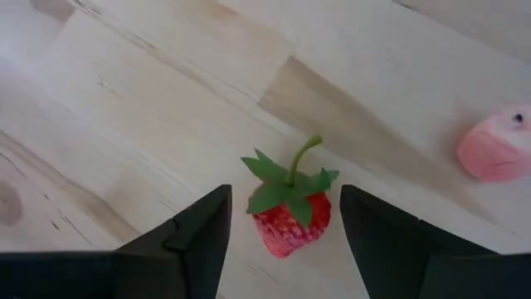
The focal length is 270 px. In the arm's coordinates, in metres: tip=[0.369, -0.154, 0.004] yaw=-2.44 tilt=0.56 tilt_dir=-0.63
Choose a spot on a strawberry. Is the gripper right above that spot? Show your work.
Strawberry: pixel (290, 206)
Going straight down, the gripper lands at: (292, 198)
Offset right in the image ≈ 0.000 m
Offset up in the image ≈ -0.003 m
Image right, in the arm's axes = (cos(yaw), sin(yaw)) = (cos(-2.44), sin(-2.44)) = (-0.764, -0.645)
Image up, in the arm's axes = (-sin(yaw), cos(yaw)) = (0.645, -0.764)
Move = offset right × image right + offset up × image up = 0.000 × (-0.764, -0.645) + (-0.003) × (0.645, -0.764) = (-0.002, 0.002) m
New position = tip + move = (0.369, -0.154) + (-0.002, 0.002) = (0.367, -0.152) m
Distance to move = √((-0.002)² + 0.002²) = 0.003 m
Lined up (within 0.02 m)? 0.003 < 0.02, so yes
